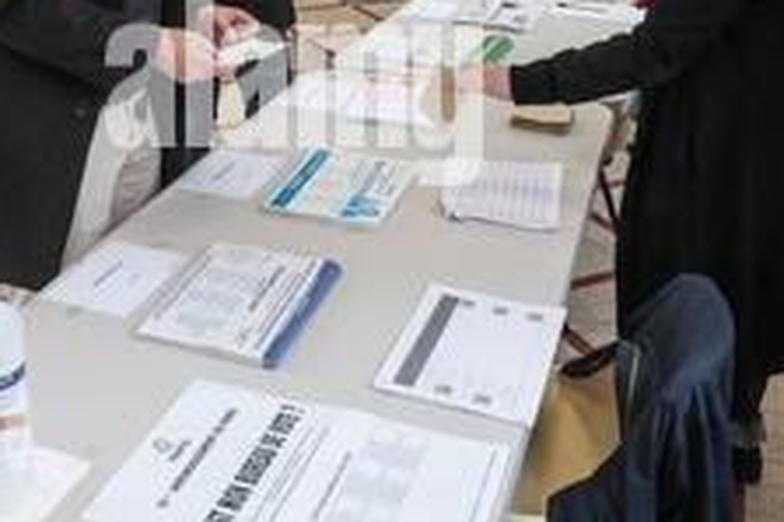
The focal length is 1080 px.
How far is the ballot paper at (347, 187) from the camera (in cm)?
173.3
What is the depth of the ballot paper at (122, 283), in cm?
144.6
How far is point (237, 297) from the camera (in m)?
1.385
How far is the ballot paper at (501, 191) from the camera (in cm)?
172.6
